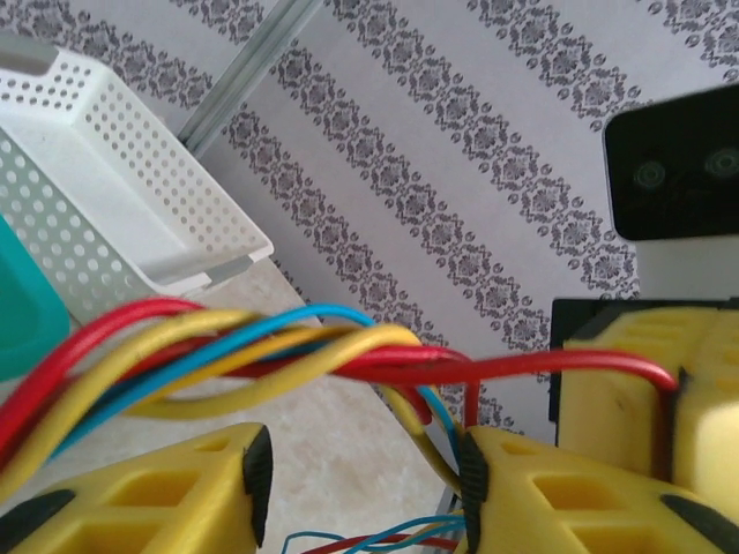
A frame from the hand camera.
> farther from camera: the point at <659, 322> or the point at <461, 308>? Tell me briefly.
The point at <461, 308>, I'd say.
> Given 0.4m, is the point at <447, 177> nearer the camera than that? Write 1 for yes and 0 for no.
0
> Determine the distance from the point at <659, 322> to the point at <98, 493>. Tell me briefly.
I get 0.120m.
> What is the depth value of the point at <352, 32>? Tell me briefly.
Depth: 0.686m.
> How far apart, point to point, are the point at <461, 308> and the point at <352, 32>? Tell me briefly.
Looks like 0.447m.
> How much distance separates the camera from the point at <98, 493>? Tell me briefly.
It's about 0.064m away.
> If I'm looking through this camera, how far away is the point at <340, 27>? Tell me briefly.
I'd estimate 0.692m.
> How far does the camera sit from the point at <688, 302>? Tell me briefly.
Somewhere near 0.130m.
